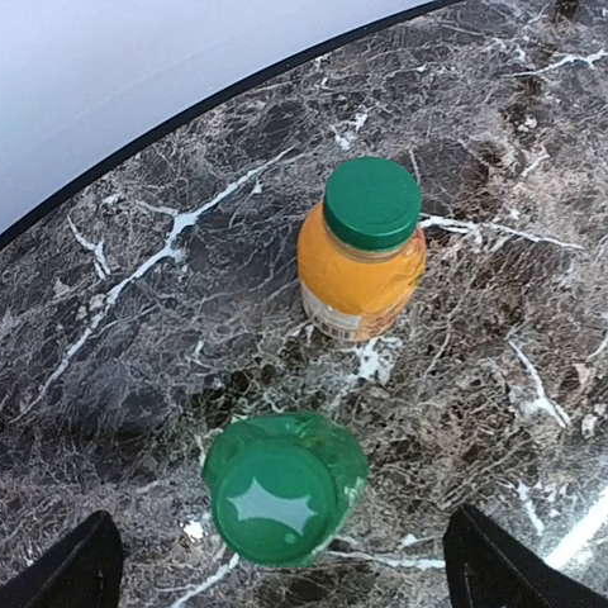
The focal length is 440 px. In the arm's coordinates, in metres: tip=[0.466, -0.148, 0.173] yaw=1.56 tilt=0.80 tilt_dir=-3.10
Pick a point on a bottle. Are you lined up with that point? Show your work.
Bottle: at (362, 241)
Where the gripper would land if lowered straight down: (284, 535)
Error right in the picture ≈ 0.030 m
Error up in the picture ≈ 0.099 m
Picture right, in the arm's axes = (cos(yaw), sin(yaw)) = (cos(1.56), sin(1.56)) = (0.011, 1.000)
Picture up, in the arm's axes = (-sin(yaw), cos(yaw)) = (-1.000, 0.011)
Move = error right · picture right + error up · picture up = 0.030 · (0.011, 1.000) + 0.099 · (-1.000, 0.011) = (-0.099, 0.031) m
New position = tip + move = (0.466, -0.148) + (-0.099, 0.031) = (0.367, -0.117) m
Length of the move = √((-0.099)² + 0.031²) = 0.104 m
Lined up (within 0.02 m)? 0.104 ≥ 0.02, so no
